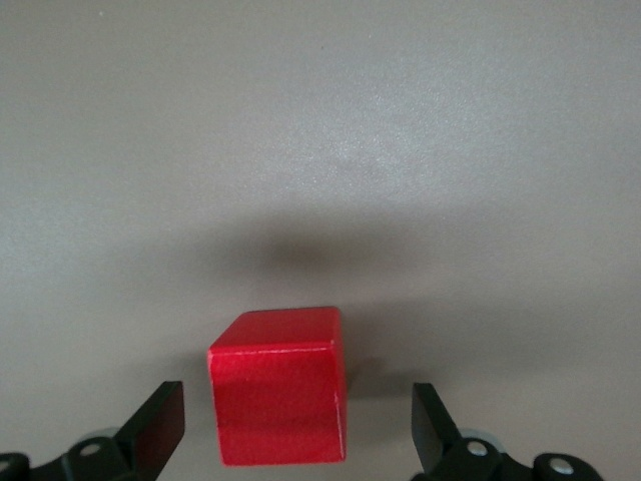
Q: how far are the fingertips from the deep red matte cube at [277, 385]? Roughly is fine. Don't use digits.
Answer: two centimetres
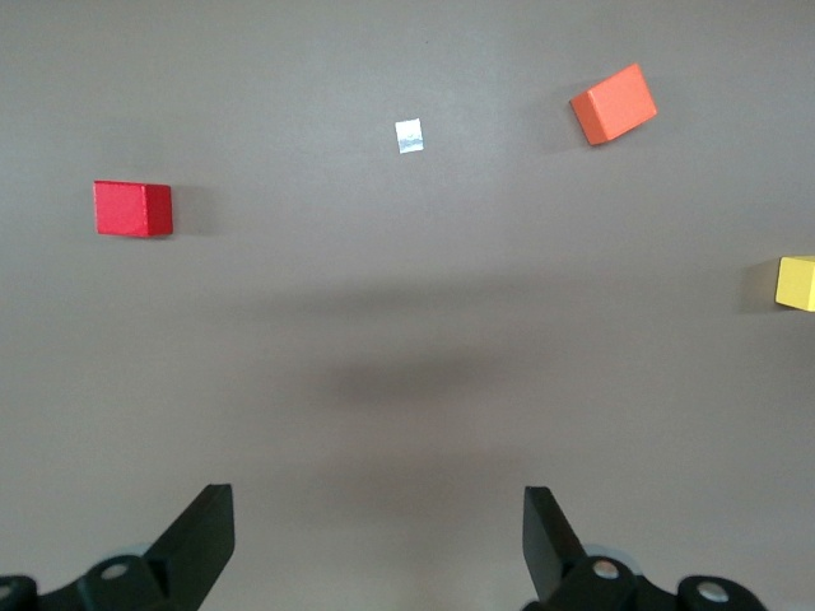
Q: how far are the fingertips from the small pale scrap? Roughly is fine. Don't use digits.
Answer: forty centimetres
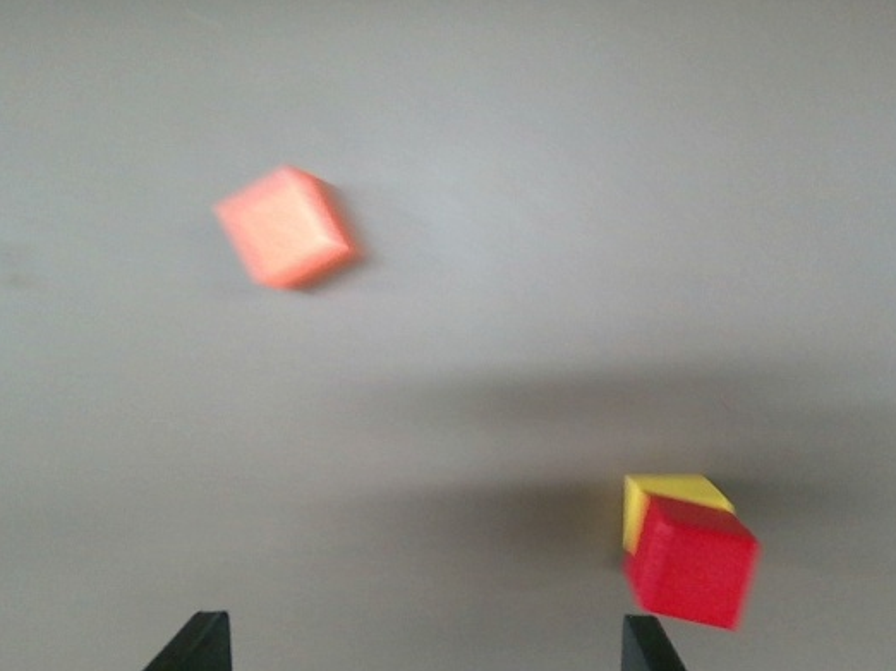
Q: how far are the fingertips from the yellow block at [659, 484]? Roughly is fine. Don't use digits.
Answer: twenty-seven centimetres
